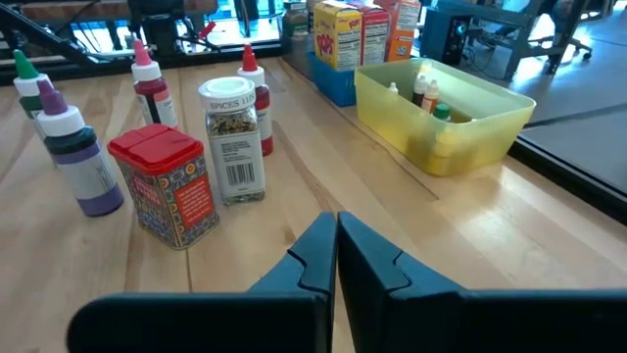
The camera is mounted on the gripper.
Input: Is the spice jar at pixel <232, 142> slimmer than 1.9 cm? Reply YES or NO.
Output: NO
Input: Ignoring horizontal offset, is the spice jar at pixel <232, 142> down or up from the red tin at pixel <164, 196> in the frame?
Output: up
